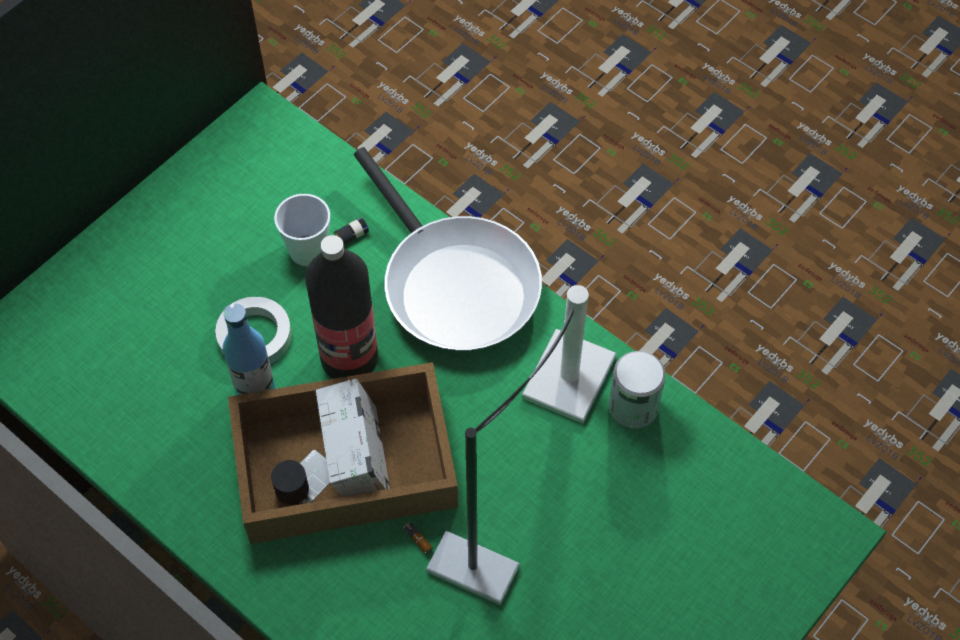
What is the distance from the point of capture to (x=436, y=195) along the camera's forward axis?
3.30 meters

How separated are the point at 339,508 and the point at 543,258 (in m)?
1.21

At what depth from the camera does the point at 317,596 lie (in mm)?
2125

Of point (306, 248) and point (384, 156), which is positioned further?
point (384, 156)

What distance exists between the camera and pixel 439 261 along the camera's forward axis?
240.0 cm

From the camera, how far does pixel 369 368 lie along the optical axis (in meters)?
2.29

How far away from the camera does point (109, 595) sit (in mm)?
2217

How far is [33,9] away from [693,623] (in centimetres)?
122.5

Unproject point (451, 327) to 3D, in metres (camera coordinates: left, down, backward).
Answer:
(0.044, 0.012, -2.339)

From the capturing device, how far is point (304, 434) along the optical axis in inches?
88.52

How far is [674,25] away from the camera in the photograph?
3542mm

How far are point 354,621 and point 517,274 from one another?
60.9 centimetres

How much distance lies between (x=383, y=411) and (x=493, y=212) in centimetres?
108.8

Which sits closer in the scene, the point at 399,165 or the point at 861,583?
the point at 861,583

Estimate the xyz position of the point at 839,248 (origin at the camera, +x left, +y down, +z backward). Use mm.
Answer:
(-761, -151, -3229)

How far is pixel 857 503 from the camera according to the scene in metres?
2.93

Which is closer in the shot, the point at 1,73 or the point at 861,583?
the point at 1,73
